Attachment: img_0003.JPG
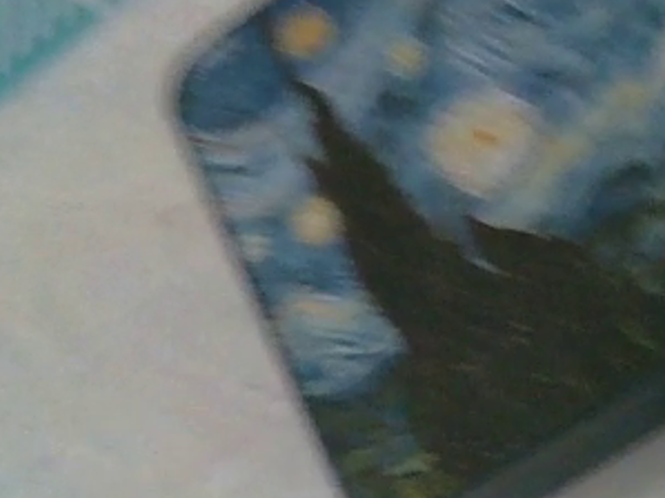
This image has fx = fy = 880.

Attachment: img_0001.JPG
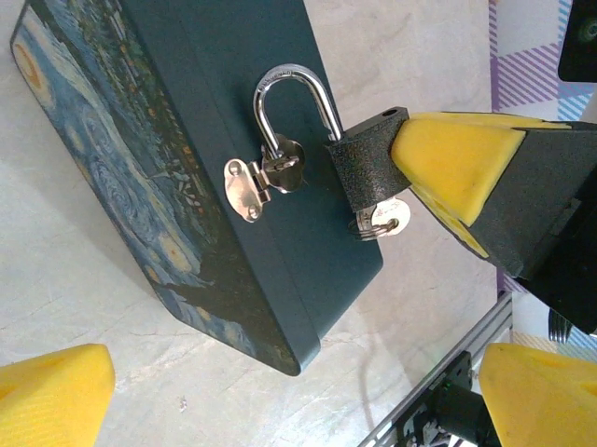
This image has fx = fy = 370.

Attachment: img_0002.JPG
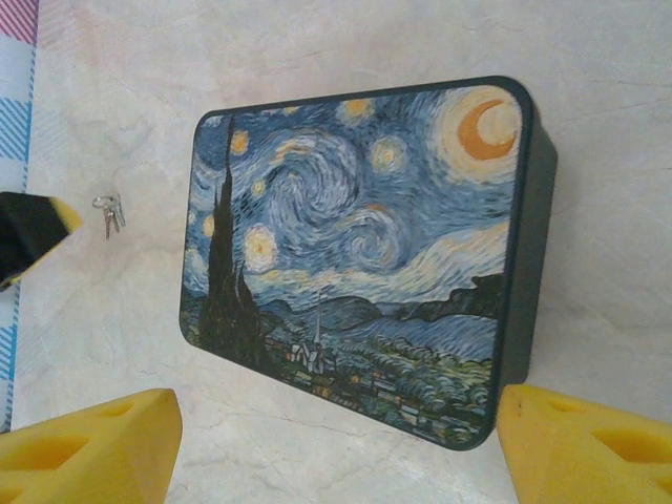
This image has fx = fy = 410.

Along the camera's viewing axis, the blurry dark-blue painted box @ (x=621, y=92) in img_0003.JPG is 16.7 centimeters out.
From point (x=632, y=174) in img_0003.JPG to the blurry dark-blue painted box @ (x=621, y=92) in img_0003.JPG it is 1.8 centimeters.
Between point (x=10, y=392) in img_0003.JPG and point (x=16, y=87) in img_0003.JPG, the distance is 12.5 centimeters.
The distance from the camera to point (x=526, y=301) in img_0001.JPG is 69.9 centimeters.
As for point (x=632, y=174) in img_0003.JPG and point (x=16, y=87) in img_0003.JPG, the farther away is point (x=16, y=87) in img_0003.JPG.
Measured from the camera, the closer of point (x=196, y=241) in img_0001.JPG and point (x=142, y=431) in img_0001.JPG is point (x=196, y=241) in img_0001.JPG.
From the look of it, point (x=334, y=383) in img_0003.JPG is 17.7 centimeters from the camera.
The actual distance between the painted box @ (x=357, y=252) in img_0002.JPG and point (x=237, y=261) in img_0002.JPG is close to 7.0 centimeters.
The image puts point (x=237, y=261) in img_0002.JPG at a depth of 20.6 centimeters.
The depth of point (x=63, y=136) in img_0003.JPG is 34.7 centimeters.
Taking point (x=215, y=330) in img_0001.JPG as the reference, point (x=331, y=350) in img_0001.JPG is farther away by 16.9 centimeters.
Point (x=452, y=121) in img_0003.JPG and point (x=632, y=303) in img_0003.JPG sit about 5.4 centimeters from each other.
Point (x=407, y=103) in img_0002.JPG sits 15.3 centimeters from the camera.
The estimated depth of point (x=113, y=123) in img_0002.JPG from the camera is 43.9 centimeters.
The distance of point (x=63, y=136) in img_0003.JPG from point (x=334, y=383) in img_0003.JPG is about 20.9 centimeters.
